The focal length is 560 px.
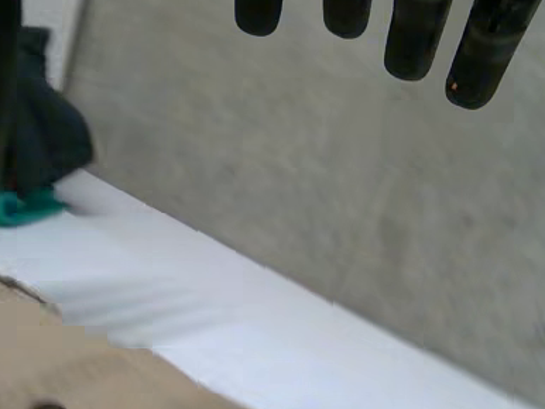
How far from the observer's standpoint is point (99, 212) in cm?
71.1

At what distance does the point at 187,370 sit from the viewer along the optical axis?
40.6cm

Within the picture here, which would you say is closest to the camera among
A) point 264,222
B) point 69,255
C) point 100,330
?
point 100,330

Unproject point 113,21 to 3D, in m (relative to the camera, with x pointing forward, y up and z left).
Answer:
(0.863, 0.284, 0.248)

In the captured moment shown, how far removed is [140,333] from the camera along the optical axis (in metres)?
0.436

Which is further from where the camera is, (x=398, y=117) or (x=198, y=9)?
(x=198, y=9)

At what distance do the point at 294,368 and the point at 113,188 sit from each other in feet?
1.620

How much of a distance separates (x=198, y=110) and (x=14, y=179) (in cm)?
29.0

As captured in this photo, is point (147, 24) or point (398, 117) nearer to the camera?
point (398, 117)

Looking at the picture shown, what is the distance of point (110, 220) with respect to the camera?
27.22 inches

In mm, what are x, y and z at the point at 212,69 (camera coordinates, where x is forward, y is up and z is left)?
(768, 184, 83)

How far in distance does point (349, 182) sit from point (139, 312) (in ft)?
1.013

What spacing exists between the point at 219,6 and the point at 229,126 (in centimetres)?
16.3

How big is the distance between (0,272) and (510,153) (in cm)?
49.8

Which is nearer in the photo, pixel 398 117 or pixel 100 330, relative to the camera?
pixel 100 330

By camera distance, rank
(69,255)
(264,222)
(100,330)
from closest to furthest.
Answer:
(100,330)
(69,255)
(264,222)

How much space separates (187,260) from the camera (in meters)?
0.647

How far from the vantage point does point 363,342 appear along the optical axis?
1.925 feet

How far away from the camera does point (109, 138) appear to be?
2.860 ft

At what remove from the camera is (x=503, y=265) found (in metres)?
0.584

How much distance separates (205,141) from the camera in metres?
0.775

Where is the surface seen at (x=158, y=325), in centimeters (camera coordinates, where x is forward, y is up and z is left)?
(46.0, -10.2, 9.6)

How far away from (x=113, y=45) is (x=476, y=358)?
67.6 cm
